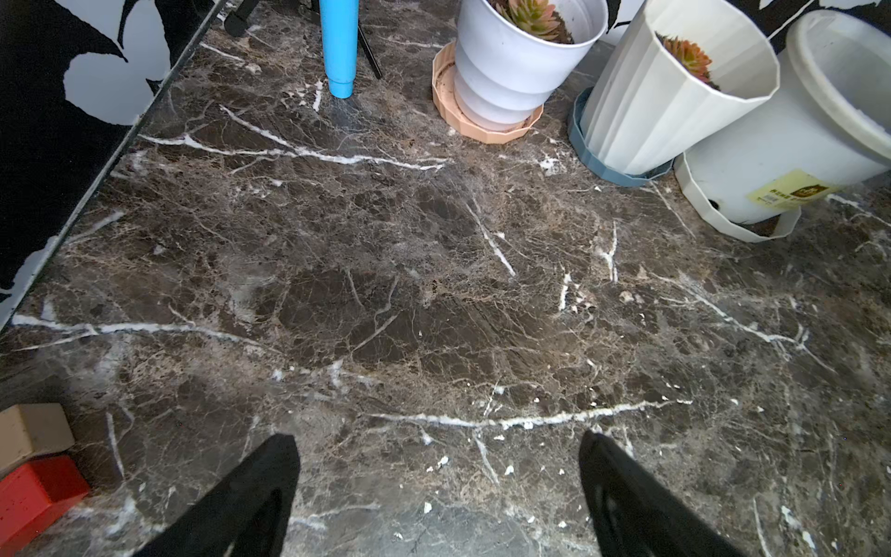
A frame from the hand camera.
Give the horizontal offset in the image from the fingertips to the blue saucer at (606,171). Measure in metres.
Right 0.196 metres
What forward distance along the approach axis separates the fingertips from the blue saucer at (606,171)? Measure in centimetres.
30.9 centimetres
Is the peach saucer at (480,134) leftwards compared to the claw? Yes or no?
No
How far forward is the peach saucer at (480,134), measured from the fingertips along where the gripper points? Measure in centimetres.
30.5 centimetres
